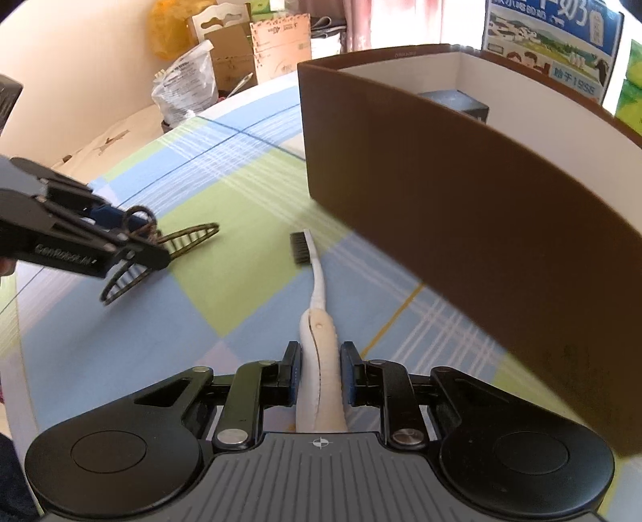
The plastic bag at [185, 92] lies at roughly 897 mm from the camera.
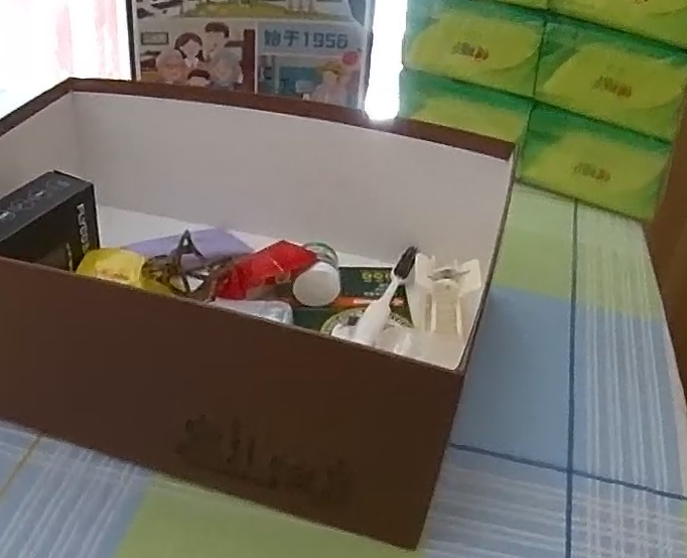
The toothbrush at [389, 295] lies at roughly 513 mm from the camera.
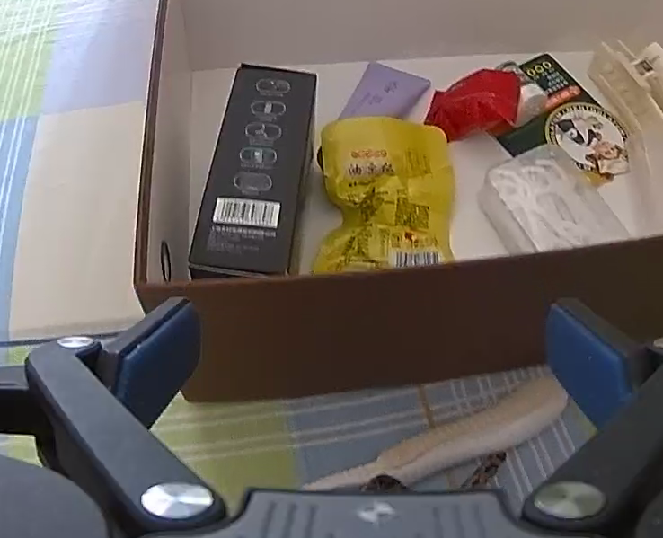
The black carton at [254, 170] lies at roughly 307 mm from the camera.
